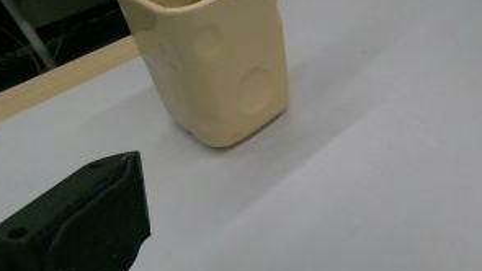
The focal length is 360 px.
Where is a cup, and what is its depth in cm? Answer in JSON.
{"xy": [213, 51], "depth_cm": 20.4}
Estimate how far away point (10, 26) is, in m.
1.38
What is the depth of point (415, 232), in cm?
20.5
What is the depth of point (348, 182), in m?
0.23
